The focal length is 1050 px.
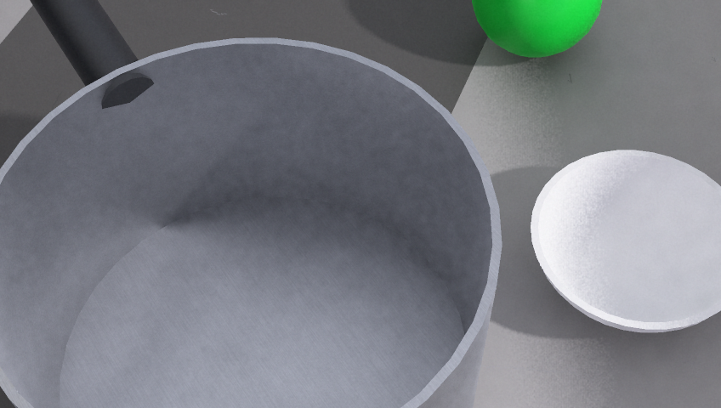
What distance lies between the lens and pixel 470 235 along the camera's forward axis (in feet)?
1.23

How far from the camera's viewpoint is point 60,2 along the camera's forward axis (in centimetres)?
39.0

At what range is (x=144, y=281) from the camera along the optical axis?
43.2 cm

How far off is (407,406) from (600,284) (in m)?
0.15

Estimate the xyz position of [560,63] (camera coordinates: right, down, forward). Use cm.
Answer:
(9.6, -6.8, 50.3)

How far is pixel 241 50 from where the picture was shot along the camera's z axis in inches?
15.21

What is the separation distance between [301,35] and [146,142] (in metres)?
0.14

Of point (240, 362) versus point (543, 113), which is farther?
point (543, 113)

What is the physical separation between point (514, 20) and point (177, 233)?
0.577 feet

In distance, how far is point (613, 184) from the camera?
44.2cm

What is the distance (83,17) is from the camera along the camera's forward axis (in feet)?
1.27

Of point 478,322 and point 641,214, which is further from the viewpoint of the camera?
point 641,214

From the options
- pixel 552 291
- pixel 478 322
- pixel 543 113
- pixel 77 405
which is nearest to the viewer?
pixel 478 322

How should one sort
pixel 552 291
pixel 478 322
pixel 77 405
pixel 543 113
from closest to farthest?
pixel 478 322
pixel 77 405
pixel 552 291
pixel 543 113

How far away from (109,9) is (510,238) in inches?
9.45

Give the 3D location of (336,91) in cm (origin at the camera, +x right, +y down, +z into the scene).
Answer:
(-0.9, -4.2, 39.5)

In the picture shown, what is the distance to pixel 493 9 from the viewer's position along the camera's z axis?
0.47m

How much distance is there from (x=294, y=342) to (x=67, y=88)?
182 millimetres

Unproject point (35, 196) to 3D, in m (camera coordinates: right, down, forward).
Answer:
(-0.115, -0.003, 0.371)

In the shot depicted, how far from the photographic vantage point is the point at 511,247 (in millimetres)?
442

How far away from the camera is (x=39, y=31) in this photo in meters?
0.53

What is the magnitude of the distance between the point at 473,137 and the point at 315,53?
0.12m

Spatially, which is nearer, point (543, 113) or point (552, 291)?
point (552, 291)
